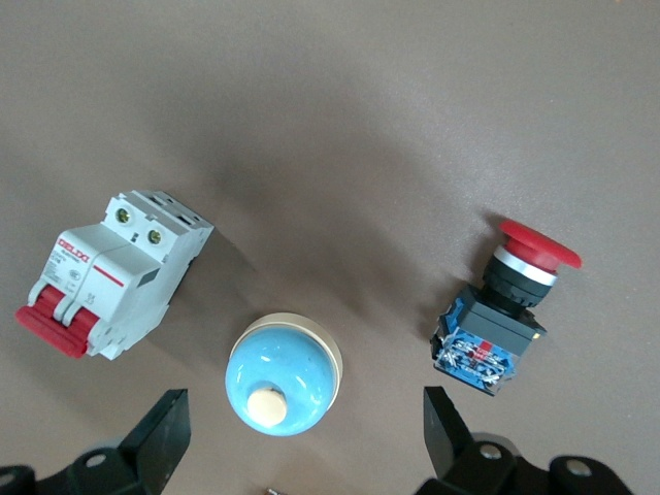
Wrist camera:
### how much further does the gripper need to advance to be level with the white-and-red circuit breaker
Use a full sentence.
The axial distance from the jaws to the white-and-red circuit breaker is 0.2 inches.

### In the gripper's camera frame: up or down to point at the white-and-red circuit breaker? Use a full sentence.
In my own camera frame, to point at the white-and-red circuit breaker I have to go up.

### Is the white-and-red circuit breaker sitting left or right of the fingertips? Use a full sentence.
To grasp the white-and-red circuit breaker, the jaws have to slide left.

